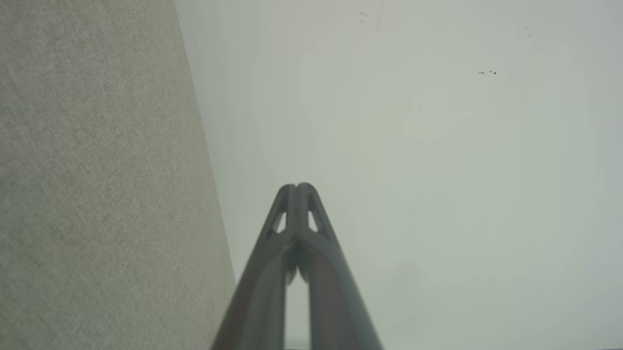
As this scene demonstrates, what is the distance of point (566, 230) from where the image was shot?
75.4cm

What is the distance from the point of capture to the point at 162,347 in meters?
0.256

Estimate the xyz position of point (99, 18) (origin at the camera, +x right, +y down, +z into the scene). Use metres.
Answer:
(-0.130, -0.096, 0.176)

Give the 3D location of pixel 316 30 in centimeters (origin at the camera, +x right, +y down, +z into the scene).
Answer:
(0.9, -25.6, 52.7)

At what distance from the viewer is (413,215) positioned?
77.2cm

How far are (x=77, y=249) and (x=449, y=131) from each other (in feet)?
2.122

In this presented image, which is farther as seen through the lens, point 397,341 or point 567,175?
point 397,341

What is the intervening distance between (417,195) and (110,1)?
690mm

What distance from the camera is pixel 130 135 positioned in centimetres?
20.9

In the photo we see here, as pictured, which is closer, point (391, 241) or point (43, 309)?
point (43, 309)

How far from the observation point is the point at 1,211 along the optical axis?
12.4 cm

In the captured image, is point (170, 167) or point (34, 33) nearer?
point (34, 33)

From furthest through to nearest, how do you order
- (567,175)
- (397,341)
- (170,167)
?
1. (397,341)
2. (567,175)
3. (170,167)

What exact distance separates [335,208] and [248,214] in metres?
0.227

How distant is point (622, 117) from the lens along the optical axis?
0.581 meters

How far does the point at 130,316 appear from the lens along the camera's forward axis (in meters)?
0.212

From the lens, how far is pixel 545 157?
0.663m

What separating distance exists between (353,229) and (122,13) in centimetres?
70.6

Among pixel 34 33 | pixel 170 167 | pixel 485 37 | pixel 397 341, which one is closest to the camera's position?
pixel 34 33

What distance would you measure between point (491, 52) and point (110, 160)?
2.021 ft

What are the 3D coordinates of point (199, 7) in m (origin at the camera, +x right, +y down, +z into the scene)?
(-0.194, -0.290, 0.508)

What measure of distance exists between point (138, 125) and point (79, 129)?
0.183 feet

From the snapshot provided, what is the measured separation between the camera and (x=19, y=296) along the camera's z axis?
133mm
